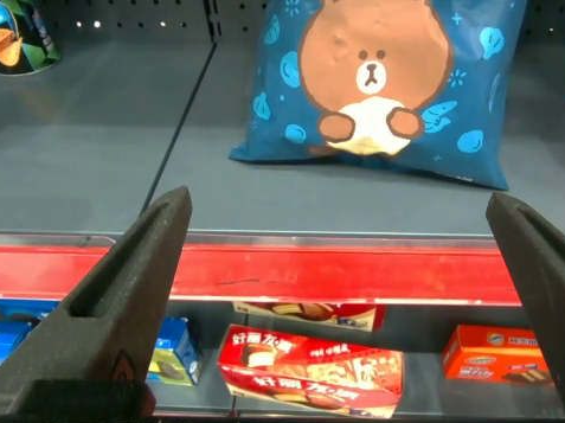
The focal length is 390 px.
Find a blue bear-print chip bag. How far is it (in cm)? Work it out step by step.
Position in the image: (381, 82)
Edge pixels: (257, 67), (505, 93)
Size in pixels = √((505 - 257)² + (93 - 67)²) = 249 px
Physical size ≈ 16.1 cm
Depth = focal length × physical size / size in pixels = 390 × 16.1 / 249 = 25.2 cm
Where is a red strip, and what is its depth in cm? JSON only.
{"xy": [328, 271], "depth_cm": 27.2}
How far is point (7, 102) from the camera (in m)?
0.37
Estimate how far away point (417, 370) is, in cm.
65.1
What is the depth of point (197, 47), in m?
0.45
